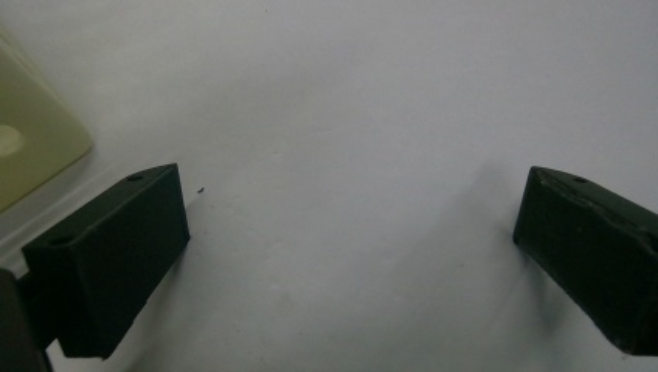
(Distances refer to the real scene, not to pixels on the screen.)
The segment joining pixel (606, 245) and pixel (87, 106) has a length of 146 millimetres.
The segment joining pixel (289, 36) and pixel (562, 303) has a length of 124 millimetres.
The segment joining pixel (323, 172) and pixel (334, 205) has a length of 11 millimetres.
